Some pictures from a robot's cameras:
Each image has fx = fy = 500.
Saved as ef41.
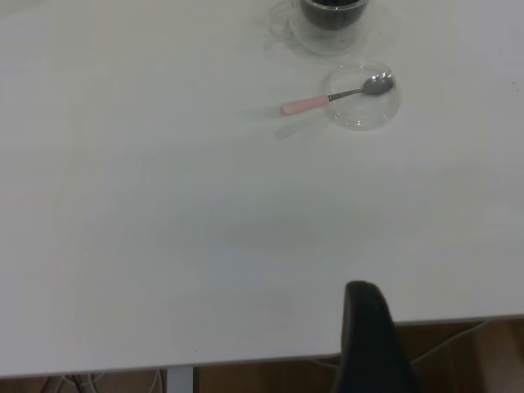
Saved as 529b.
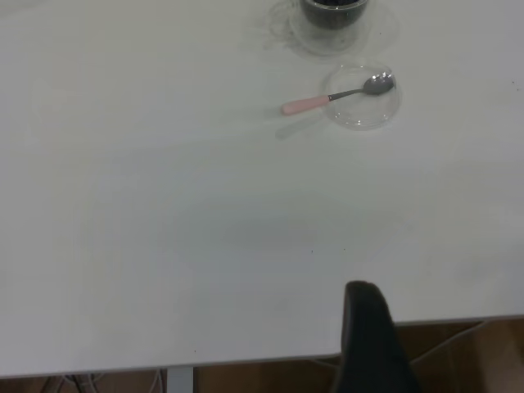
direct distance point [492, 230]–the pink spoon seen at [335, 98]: 21.4 centimetres.
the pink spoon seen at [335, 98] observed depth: 56.2 centimetres.
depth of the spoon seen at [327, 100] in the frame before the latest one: 56.3 centimetres.
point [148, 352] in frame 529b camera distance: 45.5 centimetres.
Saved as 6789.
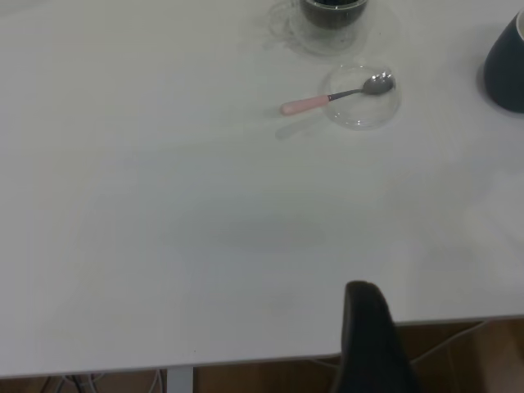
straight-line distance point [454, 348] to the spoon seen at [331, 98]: 84.0 centimetres.
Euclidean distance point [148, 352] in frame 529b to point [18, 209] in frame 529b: 20.5 centimetres.
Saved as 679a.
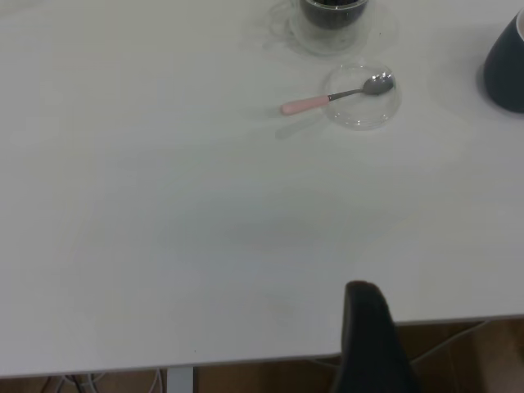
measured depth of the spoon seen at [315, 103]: 55.2 centimetres.
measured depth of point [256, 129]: 55.2 centimetres.
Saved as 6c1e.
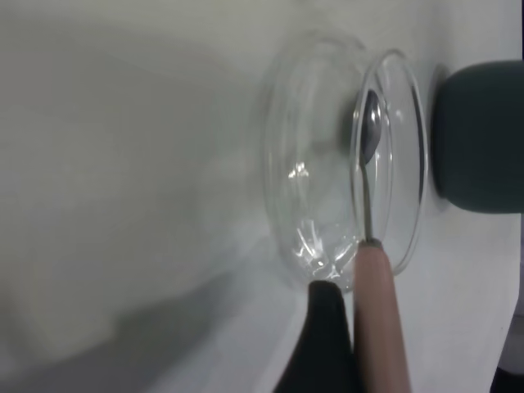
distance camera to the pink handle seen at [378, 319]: 10.4 centimetres.
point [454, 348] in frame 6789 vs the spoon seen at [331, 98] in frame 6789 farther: Point [454, 348] in frame 6789.
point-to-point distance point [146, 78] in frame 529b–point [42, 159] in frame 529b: 14.7 centimetres.
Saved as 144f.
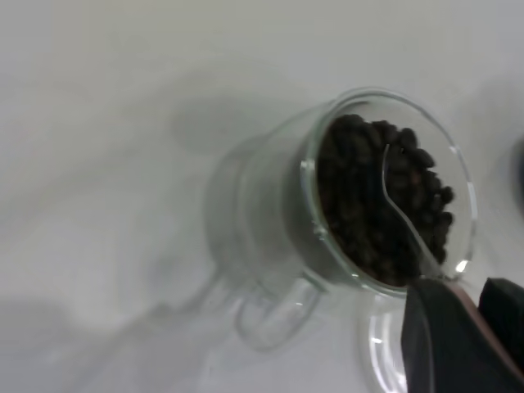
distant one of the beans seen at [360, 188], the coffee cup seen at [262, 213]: The coffee cup.
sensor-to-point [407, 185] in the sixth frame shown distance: 22.5 centimetres.
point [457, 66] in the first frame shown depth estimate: 58.2 centimetres.
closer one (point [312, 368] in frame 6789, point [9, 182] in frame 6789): Point [9, 182] in frame 6789.
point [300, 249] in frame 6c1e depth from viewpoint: 16.9 centimetres.
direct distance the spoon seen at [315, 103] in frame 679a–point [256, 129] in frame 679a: 7.0 centimetres.
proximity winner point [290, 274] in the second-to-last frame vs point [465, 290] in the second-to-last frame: Point [290, 274] in the second-to-last frame.
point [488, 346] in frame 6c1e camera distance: 54.3 centimetres.
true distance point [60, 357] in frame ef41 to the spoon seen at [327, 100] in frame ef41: 37.5 centimetres.
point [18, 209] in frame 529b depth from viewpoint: 51.7 centimetres.
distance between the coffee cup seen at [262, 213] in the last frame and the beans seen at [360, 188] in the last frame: 6.8 centimetres.
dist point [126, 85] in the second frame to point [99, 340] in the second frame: 28.8 centimetres.
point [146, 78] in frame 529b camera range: 58.4 centimetres.
